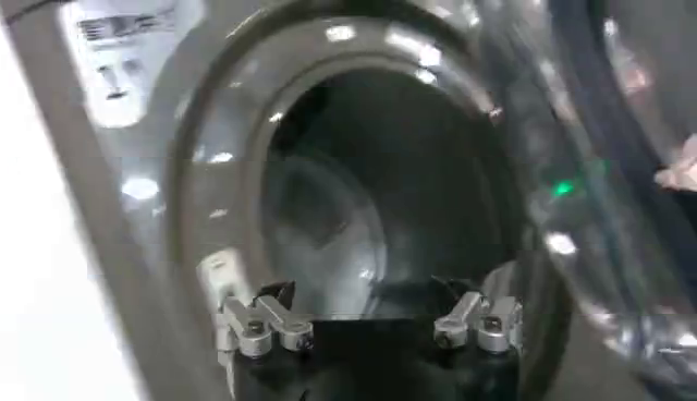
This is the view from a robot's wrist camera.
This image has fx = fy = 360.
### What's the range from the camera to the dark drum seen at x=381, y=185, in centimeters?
approximately 45.5 cm

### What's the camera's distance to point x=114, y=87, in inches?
approximately 12.9 in

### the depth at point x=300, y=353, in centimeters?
approximately 13.0 cm

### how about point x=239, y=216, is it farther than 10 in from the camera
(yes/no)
yes

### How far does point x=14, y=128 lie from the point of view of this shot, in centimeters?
approximately 30.9 cm

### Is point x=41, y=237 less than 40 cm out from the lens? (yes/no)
yes

